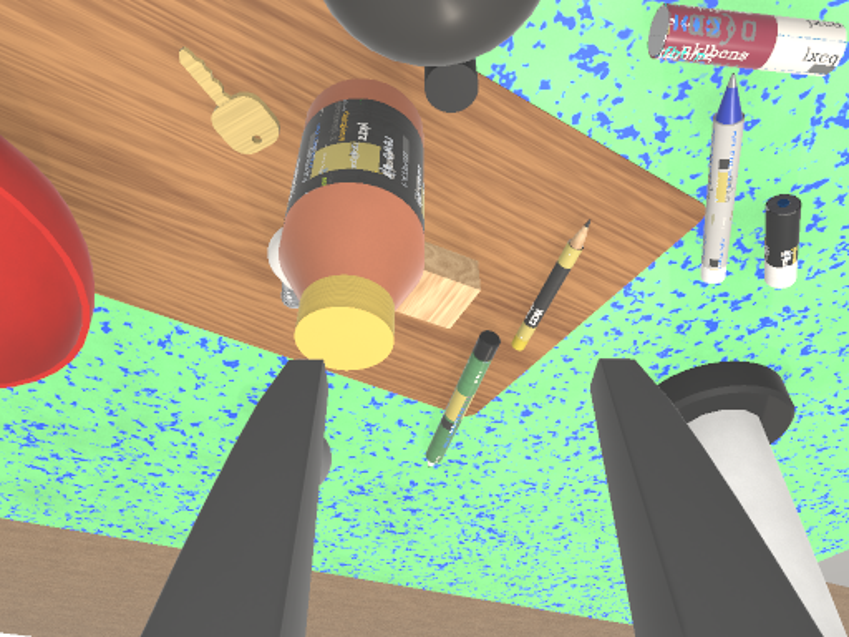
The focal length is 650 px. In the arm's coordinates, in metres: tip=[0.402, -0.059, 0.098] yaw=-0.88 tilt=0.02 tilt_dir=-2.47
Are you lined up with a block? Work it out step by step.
Block: pixel (443, 287)
Where the gripper would land: (444, 75)
Gap right in the image ~ 0.003 m
Gap up in the image ~ -0.097 m
Image right, in the arm's axes = (cos(yaw), sin(yaw)) = (cos(-0.88), sin(-0.88)) = (0.637, -0.771)
Image up, in the arm's axes = (-sin(yaw), cos(yaw)) = (0.771, 0.637)
Move = gap right * image right + gap up * image up = 0.003 * (0.637, -0.771) + (-0.097) * (0.771, 0.637) = (-0.073, -0.064) m
Goal = tip + move = (0.402, -0.059) + (-0.073, -0.064) = (0.329, -0.123) m
Length of the move = sqrt((-0.073)**2 + (-0.064)**2) = 0.097 m
Lined up (within 0.02 m)? 0.097 >= 0.02, so no
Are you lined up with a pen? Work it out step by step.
Pen: pixel (551, 287)
Where the gripper would land: (444, 75)
Gap right in the image ~ 0.058 m
Gap up in the image ~ -0.110 m
Image right, in the arm's axes = (cos(yaw), sin(yaw)) = (cos(-0.88), sin(-0.88)) = (0.637, -0.771)
Image up, in the arm's axes = (-sin(yaw), cos(yaw)) = (0.771, 0.637)
Move = gap right * image right + gap up * image up = 0.058 * (0.637, -0.771) + (-0.110) * (0.771, 0.637) = (-0.048, -0.115) m
Goal = tip + move = (0.402, -0.059) + (-0.048, -0.115) = (0.354, -0.174) m
Length of the move = sqrt((-0.048)**2 + (-0.115)**2) = 0.125 m
Lined up (within 0.02 m)? 0.125 >= 0.02, so no
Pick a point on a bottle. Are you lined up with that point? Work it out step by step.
Bottle: pixel (355, 223)
Where the gripper would land: (444, 75)
Gap right in the image ~ -0.029 m
Gap up in the image ~ -0.004 m
Image right, in the arm's axes = (cos(yaw), sin(yaw)) = (cos(-0.88), sin(-0.88)) = (0.637, -0.771)
Image up, in the arm's axes = (-sin(yaw), cos(yaw)) = (0.771, 0.637)
Move = gap right * image right + gap up * image up = -0.029 * (0.637, -0.771) + (-0.004) * (0.771, 0.637) = (-0.022, 0.020) m
Goal = tip + move = (0.402, -0.059) + (-0.022, 0.020) = (0.380, -0.039) m
Length of the move = sqrt((-0.022)**2 + 0.020**2) = 0.030 m
Lined up (within 0.02 m)? 0.030 >= 0.02, so no
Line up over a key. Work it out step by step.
Key: pixel (234, 110)
Where the gripper would land: (444, 75)
Gap right in the image ~ -0.083 m
Gap up in the image ~ -0.014 m
Image right, in the arm's axes = (cos(yaw), sin(yaw)) = (cos(-0.88), sin(-0.88)) = (0.637, -0.771)
Image up, in the arm's axes = (-sin(yaw), cos(yaw)) = (0.771, 0.637)
Move = gap right * image right + gap up * image up = -0.083 * (0.637, -0.771) + (-0.014) * (0.771, 0.637) = (-0.064, 0.055) m
Goal = tip + move = (0.402, -0.059) + (-0.064, 0.055) = (0.338, -0.004) m
Length of the move = sqrt((-0.064)**2 + 0.055**2) = 0.084 m
Lined up already (within 0.02 m)? 0.084 >= 0.02, so no
